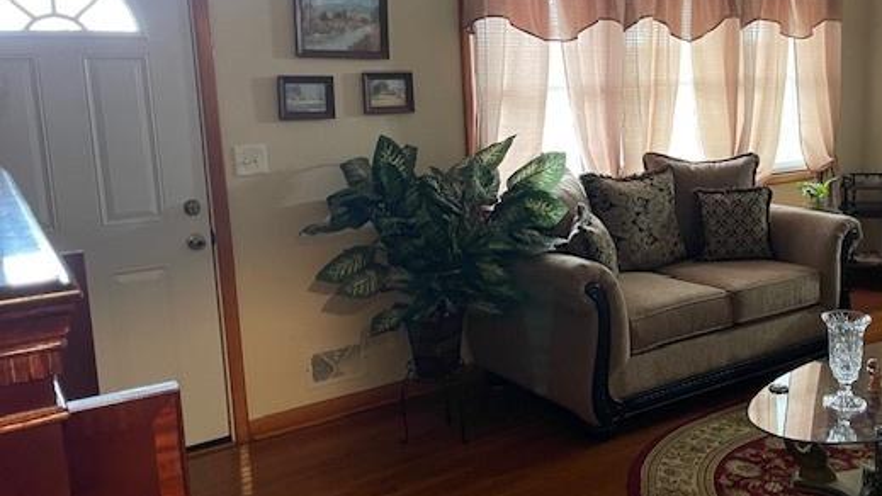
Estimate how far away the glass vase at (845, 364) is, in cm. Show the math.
Opposite edges: (845, 310), (849, 418)
Physical size ≈ 34.7 cm
Apparent size = sqrt((849 - 845)^2 + (418 - 310)^2) = 108 px
Focal length ≈ 810 px
Distance = focal length * physical size / apparent size = 810 * 34.7 / 108 = 260.3 cm
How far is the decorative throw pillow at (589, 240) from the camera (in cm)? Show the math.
Opposite edges: (560, 247), (619, 270)
Physical size ≈ 27.0 cm
Apparent size = sqrt((619 - 560)^2 + (270 - 247)^2) = 63 px
Distance = focal length * physical size / apparent size = 810 * 27.0 / 63 = 347.1 cm
